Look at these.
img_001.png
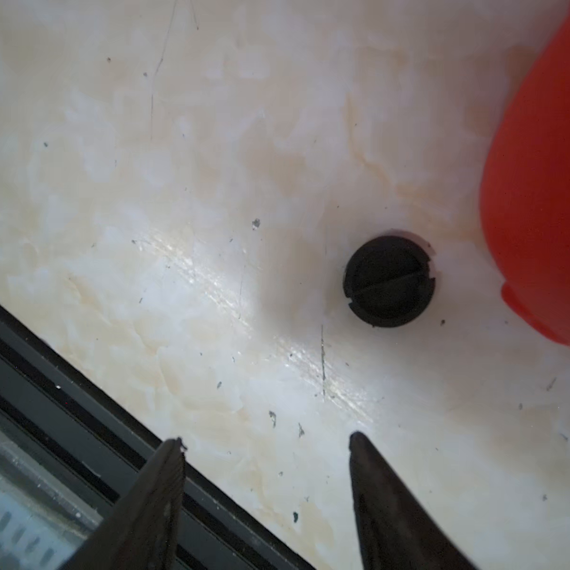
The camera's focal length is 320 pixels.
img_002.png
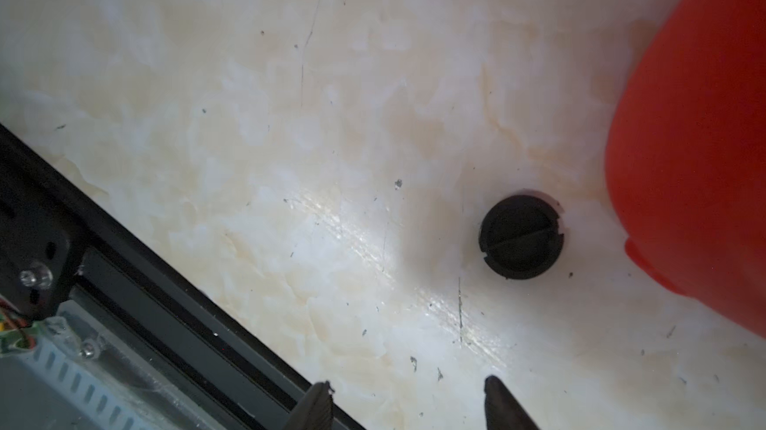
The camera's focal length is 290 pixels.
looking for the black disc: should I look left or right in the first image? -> right
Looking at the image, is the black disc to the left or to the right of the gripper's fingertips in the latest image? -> right
